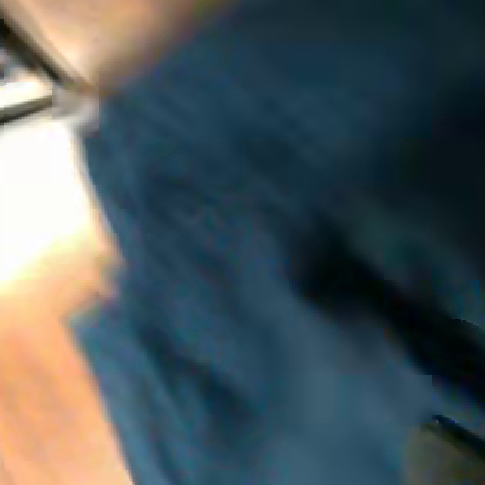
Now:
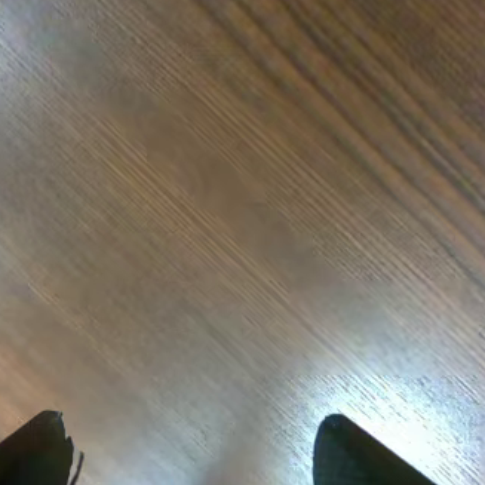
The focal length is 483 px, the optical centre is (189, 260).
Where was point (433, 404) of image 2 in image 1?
out of view
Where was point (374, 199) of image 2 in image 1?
out of view
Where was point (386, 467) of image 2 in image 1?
on the gripper
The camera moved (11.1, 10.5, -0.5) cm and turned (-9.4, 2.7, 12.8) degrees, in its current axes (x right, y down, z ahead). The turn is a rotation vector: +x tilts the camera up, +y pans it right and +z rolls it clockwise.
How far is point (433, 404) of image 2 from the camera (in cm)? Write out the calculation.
In image 1: out of view, so can't triangulate
Depth by eye ≈ 22.3 cm
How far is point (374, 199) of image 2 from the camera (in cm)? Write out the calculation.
In image 1: out of view, so can't triangulate
Depth by eye ≈ 20.0 cm
